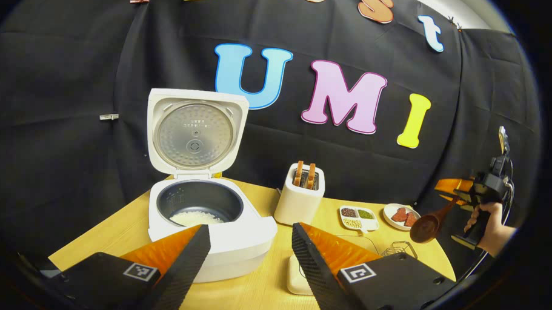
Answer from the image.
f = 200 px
[request] What's the camera's distance to the plate at (400, 216)?
[reply] 64.1 centimeters
[request] What's the camera's distance to the divided tray at (358, 214)?
[reply] 67.0 centimeters
[request] Please estimate how far the plate at (400, 216) lies from the cooker at (209, 220).
[reply] 71.6 centimeters
